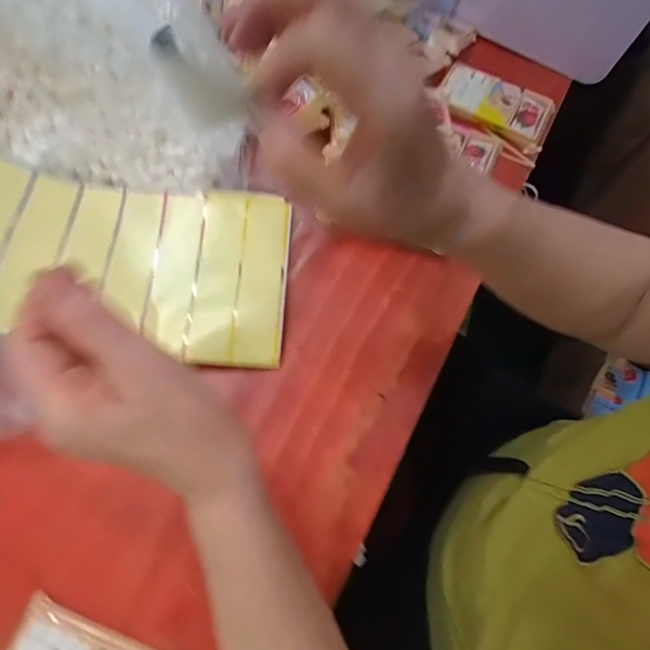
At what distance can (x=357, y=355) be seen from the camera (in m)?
0.419

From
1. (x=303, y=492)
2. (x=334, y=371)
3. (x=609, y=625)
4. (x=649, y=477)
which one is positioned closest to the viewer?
(x=609, y=625)

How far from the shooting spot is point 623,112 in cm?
58.8

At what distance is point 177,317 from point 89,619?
0.243 m

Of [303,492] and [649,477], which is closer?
[649,477]

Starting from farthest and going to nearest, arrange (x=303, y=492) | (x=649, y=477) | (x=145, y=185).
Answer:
(x=145, y=185)
(x=303, y=492)
(x=649, y=477)

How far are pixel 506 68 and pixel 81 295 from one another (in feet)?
1.975

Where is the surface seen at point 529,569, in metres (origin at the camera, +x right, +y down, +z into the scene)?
(0.142, 0.170, 0.307)

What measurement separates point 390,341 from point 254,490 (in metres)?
0.236

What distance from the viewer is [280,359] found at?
412 mm

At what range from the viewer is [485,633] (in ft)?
1.031

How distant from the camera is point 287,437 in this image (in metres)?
0.390

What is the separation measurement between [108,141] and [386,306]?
0.329 meters

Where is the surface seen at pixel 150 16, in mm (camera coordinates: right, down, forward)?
(-170, -300, 431)

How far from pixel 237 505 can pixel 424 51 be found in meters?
0.539

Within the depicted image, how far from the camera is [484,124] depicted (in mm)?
519

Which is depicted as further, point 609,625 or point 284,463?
point 284,463

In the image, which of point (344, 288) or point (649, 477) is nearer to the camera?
point (649, 477)

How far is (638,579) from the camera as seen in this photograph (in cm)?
23.1

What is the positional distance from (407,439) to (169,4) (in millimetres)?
479

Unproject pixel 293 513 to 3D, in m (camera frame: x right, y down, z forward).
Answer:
(-0.026, 0.157, 0.368)

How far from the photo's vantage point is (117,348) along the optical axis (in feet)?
0.650

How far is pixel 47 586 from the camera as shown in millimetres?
340
